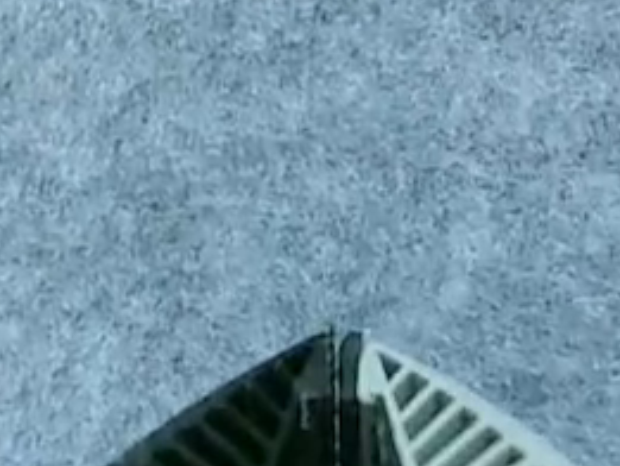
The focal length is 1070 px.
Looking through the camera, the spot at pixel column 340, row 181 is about 7.5 inches away.
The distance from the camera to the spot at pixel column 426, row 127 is 7.3 inches.
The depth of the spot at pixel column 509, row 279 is 6.8 inches.
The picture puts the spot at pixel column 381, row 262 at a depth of 7.2 inches.
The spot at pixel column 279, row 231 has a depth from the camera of 7.7 inches.
